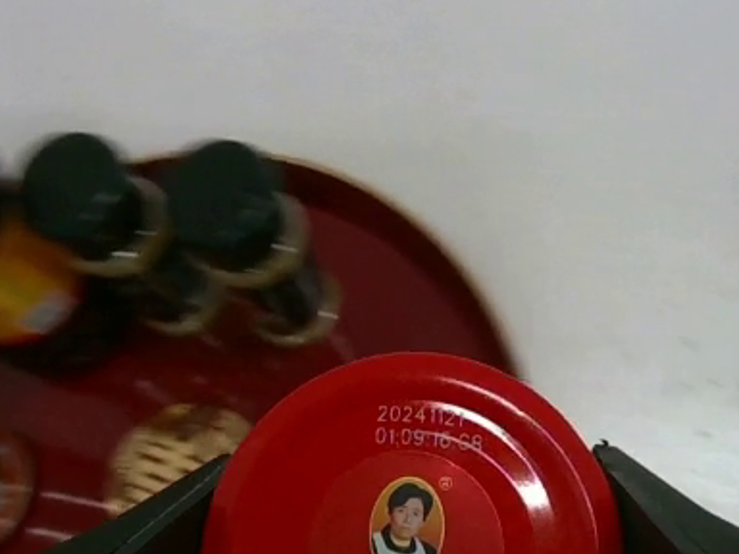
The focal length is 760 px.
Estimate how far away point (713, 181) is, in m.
0.36
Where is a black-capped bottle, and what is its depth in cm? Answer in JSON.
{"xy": [237, 222], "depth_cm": 24.5}
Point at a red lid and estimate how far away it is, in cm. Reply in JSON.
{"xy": [412, 553], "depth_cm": 11.2}
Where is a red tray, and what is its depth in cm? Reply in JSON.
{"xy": [408, 299], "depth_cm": 34.6}
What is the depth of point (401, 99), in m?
0.38
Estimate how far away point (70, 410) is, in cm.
34.0
